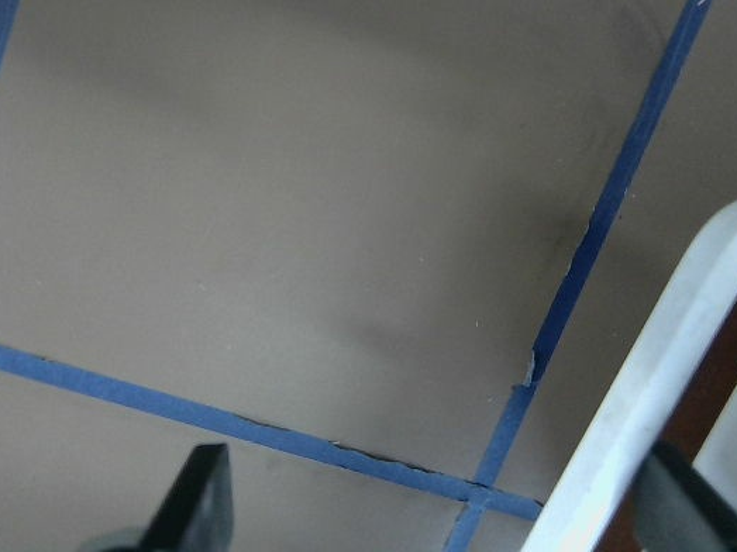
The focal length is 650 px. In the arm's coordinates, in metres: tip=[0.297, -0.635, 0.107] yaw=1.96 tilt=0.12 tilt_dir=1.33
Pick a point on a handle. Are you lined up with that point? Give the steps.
Handle: pixel (670, 371)
Spot straight below the gripper: (380, 315)
Offset right in the image ≈ 0.044 m
Offset up in the image ≈ 0.033 m, ignoring height (the point only appears below the landing spot because of the viewpoint)
Image right, in the arm's axes = (cos(yaw), sin(yaw)) = (cos(1.96), sin(1.96)) = (-0.379, 0.925)
Image up, in the arm's axes = (-sin(yaw), cos(yaw)) = (-0.925, -0.379)
Move = offset right × image right + offset up × image up = 0.044 × (-0.379, 0.925) + 0.033 × (-0.925, -0.379) = (-0.047, 0.028) m
Goal = tip + move = (0.297, -0.635) + (-0.047, 0.028) = (0.250, -0.607) m
Distance to move = √((-0.047)² + 0.028²) = 0.055 m
Lined up (within 0.02 m)? 0.055 ≥ 0.02, so no
